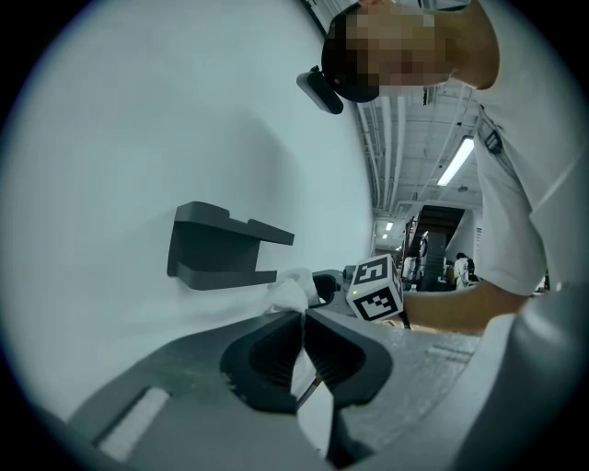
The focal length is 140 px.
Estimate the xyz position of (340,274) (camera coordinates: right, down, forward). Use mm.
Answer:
(89, 74, 267)

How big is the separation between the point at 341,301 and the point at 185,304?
248 mm

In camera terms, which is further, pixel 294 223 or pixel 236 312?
pixel 294 223

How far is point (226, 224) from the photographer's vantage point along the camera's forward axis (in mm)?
141

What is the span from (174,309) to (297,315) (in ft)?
0.664

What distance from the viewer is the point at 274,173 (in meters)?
0.323

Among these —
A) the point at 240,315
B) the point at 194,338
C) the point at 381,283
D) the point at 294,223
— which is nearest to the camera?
the point at 194,338

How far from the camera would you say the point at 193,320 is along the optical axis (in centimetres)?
18.2

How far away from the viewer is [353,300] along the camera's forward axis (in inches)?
6.49

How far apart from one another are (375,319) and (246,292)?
9.93 inches

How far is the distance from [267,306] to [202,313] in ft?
0.603

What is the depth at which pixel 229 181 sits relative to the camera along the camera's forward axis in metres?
0.225

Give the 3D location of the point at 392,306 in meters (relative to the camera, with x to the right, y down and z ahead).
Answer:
(0.129, 0.093, 0.154)

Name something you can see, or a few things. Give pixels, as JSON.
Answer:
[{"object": "white wall", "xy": [138, 138]}]

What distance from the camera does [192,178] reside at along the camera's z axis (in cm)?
16.9

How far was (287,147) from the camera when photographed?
35.2cm

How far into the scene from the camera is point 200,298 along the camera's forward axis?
19.4 cm

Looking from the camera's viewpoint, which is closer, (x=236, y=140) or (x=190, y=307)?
(x=190, y=307)
